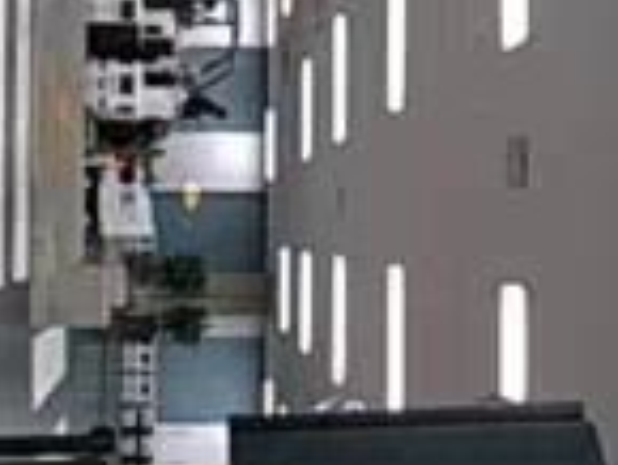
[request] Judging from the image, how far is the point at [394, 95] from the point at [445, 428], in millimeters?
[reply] 5217 mm
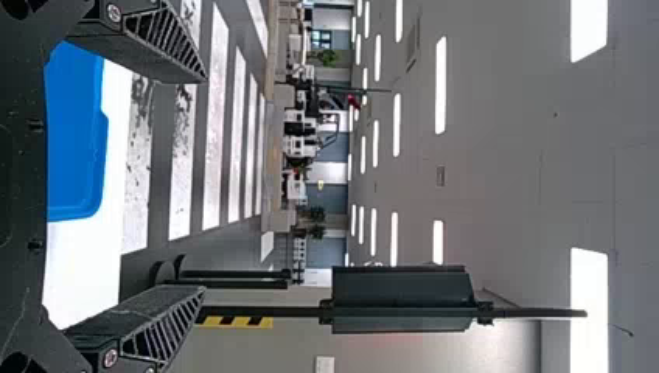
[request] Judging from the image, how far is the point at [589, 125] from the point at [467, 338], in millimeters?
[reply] 1570 mm
